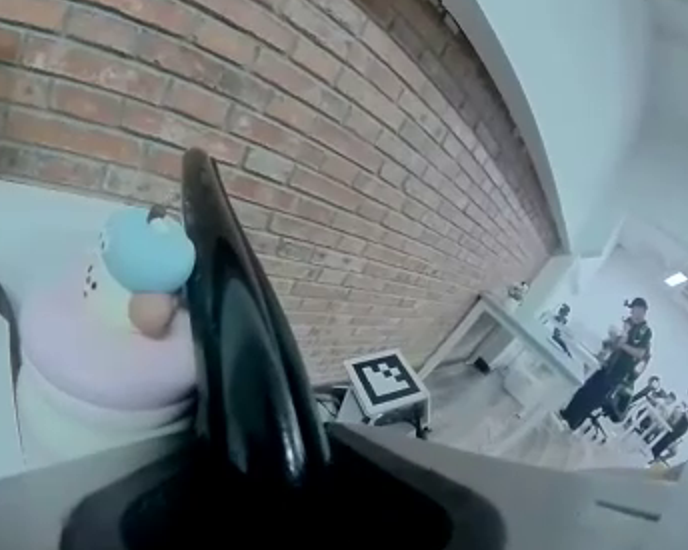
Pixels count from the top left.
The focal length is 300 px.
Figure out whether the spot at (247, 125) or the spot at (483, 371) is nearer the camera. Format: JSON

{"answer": "spot at (247, 125)"}

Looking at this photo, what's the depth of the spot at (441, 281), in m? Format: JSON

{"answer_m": 1.442}

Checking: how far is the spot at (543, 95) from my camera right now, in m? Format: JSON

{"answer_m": 0.814}

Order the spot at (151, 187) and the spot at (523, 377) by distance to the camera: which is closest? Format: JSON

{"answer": "spot at (151, 187)"}

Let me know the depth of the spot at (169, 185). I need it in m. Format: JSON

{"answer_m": 0.489}

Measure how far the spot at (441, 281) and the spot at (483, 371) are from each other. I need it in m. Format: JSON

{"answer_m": 2.067}

